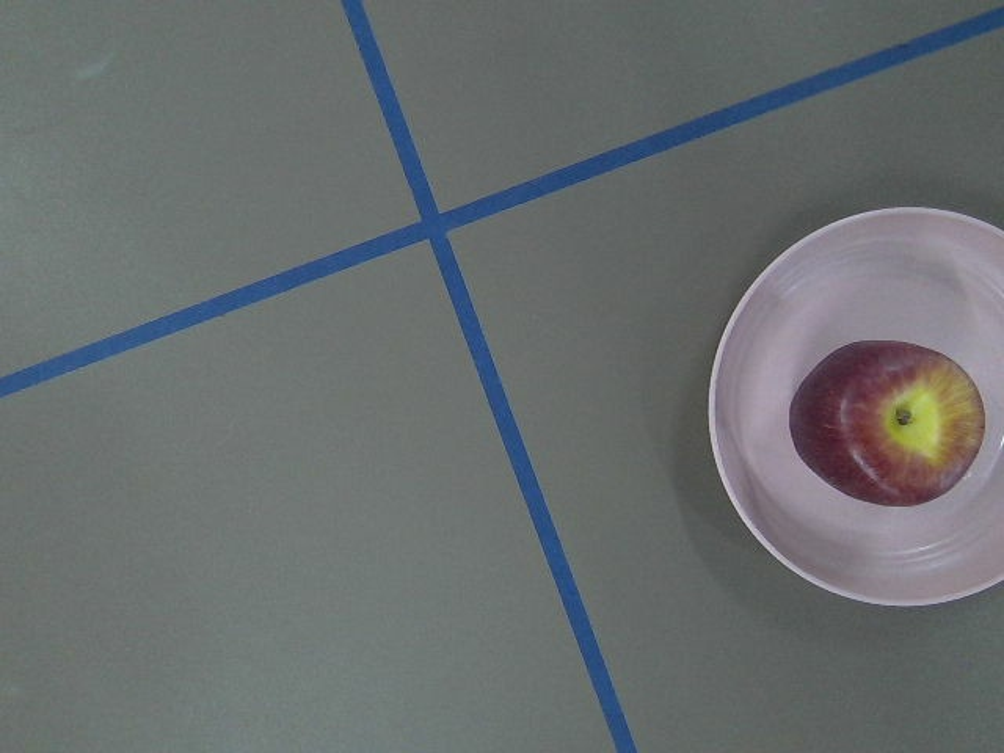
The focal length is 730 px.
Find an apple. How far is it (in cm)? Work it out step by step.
Location: (887, 414)
Edges: (850, 494), (924, 347)
Apparent span = sqrt((924 - 850)^2 + (494 - 347)^2) = 165 px
Physical span ≈ 7.3 cm
Depth = focal length * physical span / apparent span = 730 * 7.3 / 165 = 32.3 cm
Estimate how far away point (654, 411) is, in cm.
39.2
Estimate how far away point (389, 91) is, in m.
0.391
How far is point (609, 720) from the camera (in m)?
0.395
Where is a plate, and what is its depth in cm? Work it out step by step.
Location: (904, 273)
Edges: (856, 215), (856, 598)
Apparent span = 598 - 215 = 383 px
Physical span ≈ 19.3 cm
Depth = focal length * physical span / apparent span = 730 * 19.3 / 383 = 36.8 cm
